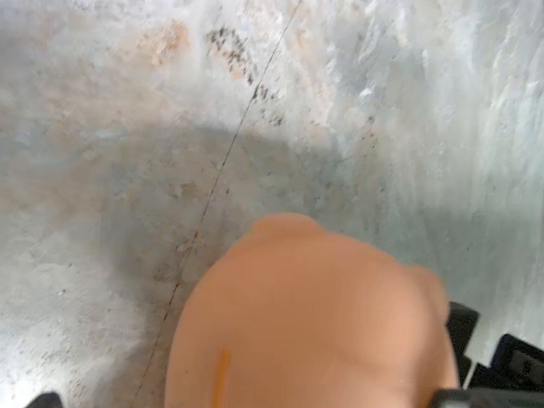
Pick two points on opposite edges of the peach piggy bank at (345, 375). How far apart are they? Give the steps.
True size ≈ 9.1 cm
Edges: (167, 375), (456, 375)
Size in the image = 456 - 167 = 289 px
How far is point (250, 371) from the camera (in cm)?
12.5
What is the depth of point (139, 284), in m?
0.175
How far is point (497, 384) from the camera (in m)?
0.208
